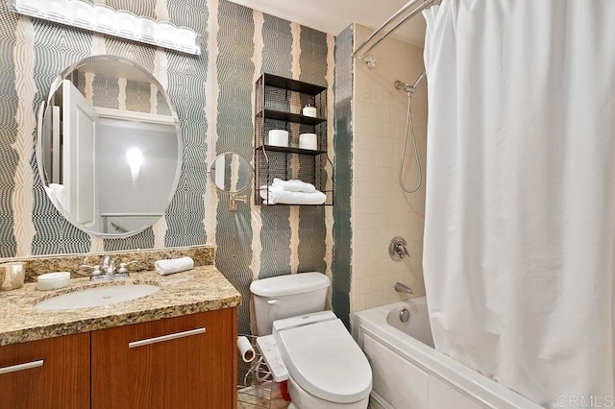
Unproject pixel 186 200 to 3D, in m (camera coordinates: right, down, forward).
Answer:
(-0.66, -0.02, 1.55)

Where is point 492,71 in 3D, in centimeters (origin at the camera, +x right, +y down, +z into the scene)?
(73, -52, 111)

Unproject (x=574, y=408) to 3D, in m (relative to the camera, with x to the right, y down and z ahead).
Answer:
(0.87, 0.66, 0.92)

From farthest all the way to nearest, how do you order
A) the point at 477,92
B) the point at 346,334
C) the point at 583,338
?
the point at 346,334, the point at 477,92, the point at 583,338

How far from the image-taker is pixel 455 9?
123 cm

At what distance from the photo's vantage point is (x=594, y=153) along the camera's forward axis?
33.6 inches

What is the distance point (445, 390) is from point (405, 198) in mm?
1212

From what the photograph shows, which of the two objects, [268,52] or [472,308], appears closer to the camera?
[472,308]

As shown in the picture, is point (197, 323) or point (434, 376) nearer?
point (197, 323)

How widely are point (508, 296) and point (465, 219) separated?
33 cm

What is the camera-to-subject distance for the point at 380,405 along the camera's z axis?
155 cm

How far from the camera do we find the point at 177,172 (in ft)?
4.97

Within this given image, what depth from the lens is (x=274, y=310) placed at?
160 cm

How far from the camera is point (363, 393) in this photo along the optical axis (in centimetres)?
122

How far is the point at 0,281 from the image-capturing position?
1.10 m

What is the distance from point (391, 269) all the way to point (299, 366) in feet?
3.20

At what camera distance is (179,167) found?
59.8 inches

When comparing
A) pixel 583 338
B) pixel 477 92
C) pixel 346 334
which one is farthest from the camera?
pixel 346 334

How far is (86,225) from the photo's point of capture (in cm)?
134

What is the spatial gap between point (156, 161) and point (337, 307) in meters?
1.47

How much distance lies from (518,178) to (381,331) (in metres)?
1.04

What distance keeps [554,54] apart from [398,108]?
43.9 inches

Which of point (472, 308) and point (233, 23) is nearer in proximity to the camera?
point (472, 308)
